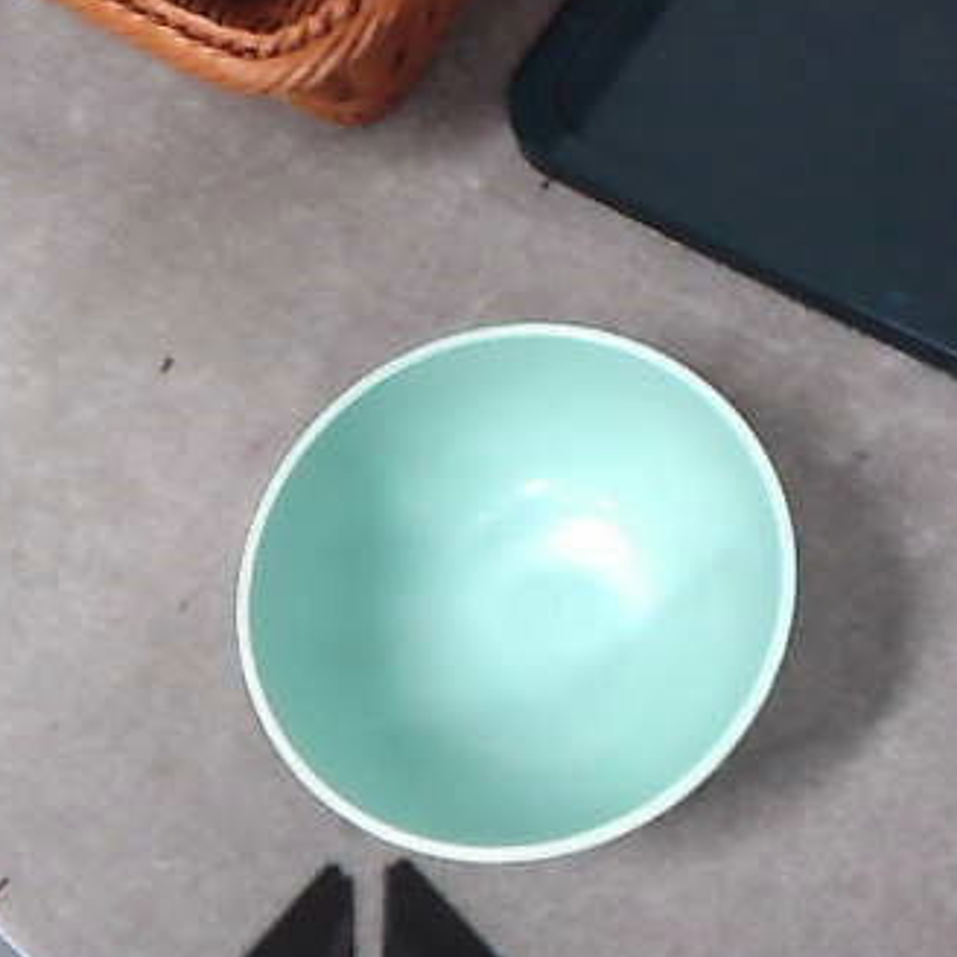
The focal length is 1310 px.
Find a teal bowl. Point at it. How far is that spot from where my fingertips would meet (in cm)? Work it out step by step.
Where the fingertips would meet: at (372, 907), depth ≈ 12.3 cm
Teal bowl: at (520, 590), depth ≈ 33.5 cm
Forward = object depth − fingertip depth = 33.5 − 12.3 = 21.2 cm
Right of the fingertips ≈ 4.0 cm
Down from the fingertips ≈ -3.0 cm
Distance = √(forward² + right² + down²) = √(21.2² + 4.0² + (-3.0)²) = 21.8 cm
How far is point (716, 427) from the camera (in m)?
0.28
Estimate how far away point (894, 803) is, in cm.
29.2
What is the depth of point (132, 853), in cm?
34.8
